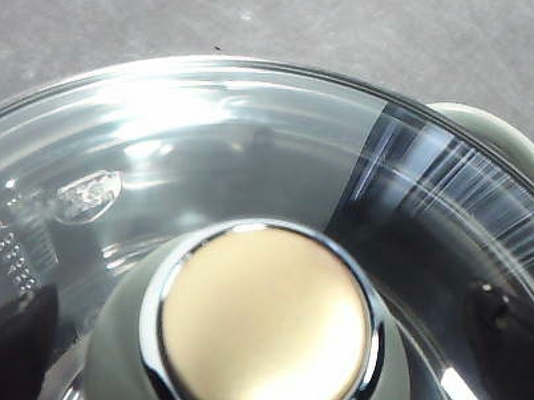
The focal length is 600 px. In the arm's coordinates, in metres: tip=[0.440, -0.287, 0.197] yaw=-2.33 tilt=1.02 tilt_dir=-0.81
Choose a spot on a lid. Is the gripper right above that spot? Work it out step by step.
Lid: at (60, 188)
Where the gripper would land: (263, 300)
Offset right in the image: about -0.064 m
Offset up in the image: about 0.060 m
Image right, in the arm's axes = (cos(yaw), sin(yaw)) = (cos(-2.33), sin(-2.33)) = (-0.688, -0.725)
Image up, in the arm's axes = (-sin(yaw), cos(yaw)) = (0.725, -0.688)
Move = offset right * image right + offset up * image up = -0.064 * (-0.688, -0.725) + 0.060 * (0.725, -0.688) = (0.088, 0.005) m
Goal = tip + move = (0.440, -0.287) + (0.088, 0.005) = (0.528, -0.282) m
Length of the move = sqrt(0.088^2 + 0.005^2) = 0.088 m
Lined up (within 0.02 m)? 0.088 >= 0.02, so no
